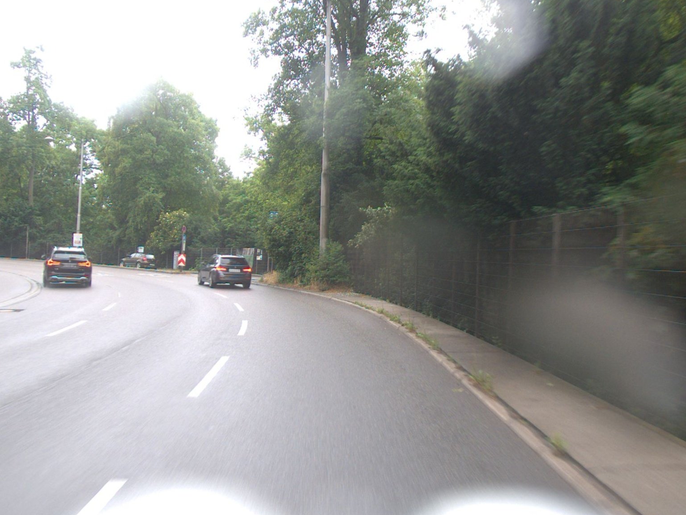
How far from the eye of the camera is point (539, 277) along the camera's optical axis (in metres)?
11.5

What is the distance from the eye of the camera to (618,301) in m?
8.34

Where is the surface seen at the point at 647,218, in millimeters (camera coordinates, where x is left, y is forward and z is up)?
(-2962, 7002, 364)

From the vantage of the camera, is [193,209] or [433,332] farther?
[193,209]

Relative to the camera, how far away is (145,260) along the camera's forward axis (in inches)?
2477

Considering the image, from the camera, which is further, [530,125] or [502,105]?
[530,125]

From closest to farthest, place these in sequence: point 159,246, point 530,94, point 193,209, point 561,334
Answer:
point 530,94 < point 561,334 < point 159,246 < point 193,209

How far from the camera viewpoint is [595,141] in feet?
35.1

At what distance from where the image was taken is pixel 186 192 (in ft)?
234

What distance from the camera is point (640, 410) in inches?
312

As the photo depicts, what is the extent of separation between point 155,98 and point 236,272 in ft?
143

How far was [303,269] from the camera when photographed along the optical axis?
33883 millimetres

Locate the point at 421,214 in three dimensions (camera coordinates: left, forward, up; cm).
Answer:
(-170, 1560, 88)

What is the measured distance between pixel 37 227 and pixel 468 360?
79001 mm

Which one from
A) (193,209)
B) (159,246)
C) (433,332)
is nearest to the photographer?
(433,332)

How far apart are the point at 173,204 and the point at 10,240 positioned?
1750 centimetres

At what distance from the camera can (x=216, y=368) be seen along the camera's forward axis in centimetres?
968

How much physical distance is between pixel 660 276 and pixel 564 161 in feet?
13.8

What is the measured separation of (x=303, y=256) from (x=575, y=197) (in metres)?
25.3

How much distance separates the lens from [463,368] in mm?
9563

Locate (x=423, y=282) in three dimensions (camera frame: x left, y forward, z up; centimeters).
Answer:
(-239, 2130, -71)

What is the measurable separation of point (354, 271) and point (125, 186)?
4853 centimetres

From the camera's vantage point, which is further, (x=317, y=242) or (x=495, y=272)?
(x=317, y=242)
